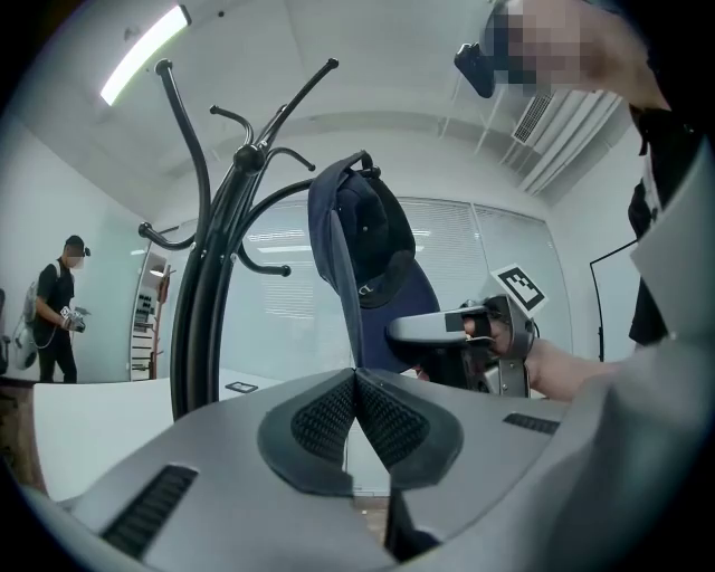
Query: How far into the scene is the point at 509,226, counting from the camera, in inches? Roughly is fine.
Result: Around 47 in.
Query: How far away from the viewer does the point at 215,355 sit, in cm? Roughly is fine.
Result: About 13 cm.
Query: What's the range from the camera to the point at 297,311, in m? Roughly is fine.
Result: Looks like 1.14 m.
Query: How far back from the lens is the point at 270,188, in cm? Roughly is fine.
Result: It's about 144 cm away.
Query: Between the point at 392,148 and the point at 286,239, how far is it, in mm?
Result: Roughly 1457 mm.
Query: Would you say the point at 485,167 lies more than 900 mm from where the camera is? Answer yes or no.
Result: Yes
